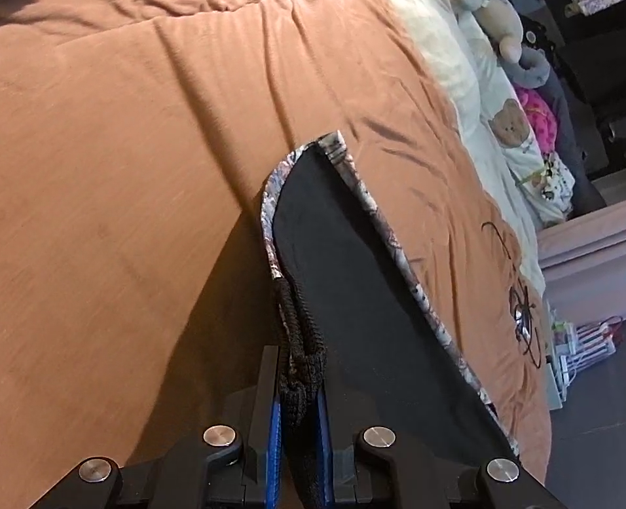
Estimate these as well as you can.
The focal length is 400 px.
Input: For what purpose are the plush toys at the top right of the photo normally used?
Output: Playing and cuddling.
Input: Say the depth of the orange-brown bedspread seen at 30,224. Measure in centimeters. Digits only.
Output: 14.9
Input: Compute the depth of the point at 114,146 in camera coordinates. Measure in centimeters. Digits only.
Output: 20.0
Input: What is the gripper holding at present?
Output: The gripper is holding a piece of black fabric with a patterned edge.
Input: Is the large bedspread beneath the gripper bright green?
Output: No, the bedspread is orange-brown.
